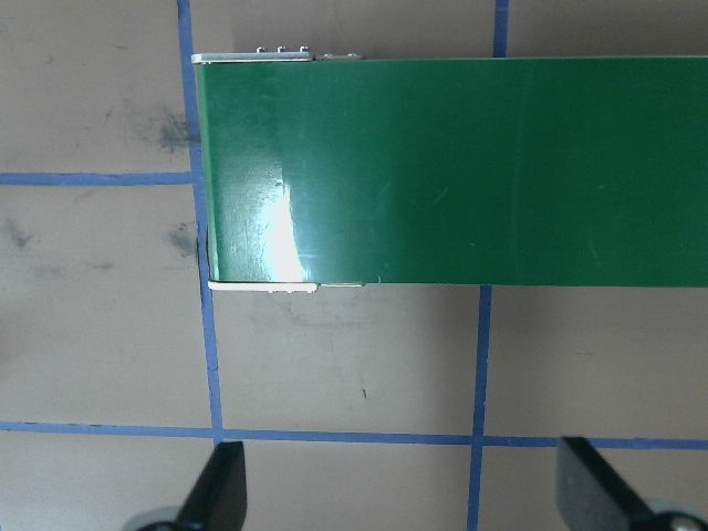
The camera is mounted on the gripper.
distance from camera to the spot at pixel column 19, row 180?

Approx. 435 millimetres.

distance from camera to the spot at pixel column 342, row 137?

Approx. 347 millimetres.

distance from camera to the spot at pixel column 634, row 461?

Approx. 461 millimetres.

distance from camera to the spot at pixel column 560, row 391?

Approx. 449 millimetres.

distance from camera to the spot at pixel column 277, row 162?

Approx. 353 millimetres.

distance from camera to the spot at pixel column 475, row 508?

Approx. 482 millimetres.

